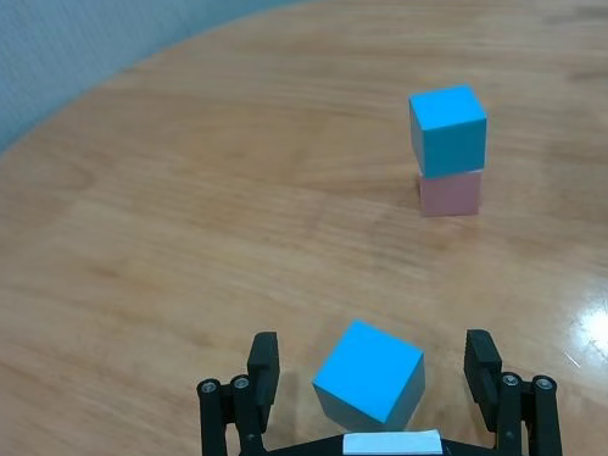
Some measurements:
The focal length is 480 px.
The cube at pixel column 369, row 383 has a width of 3.8cm.
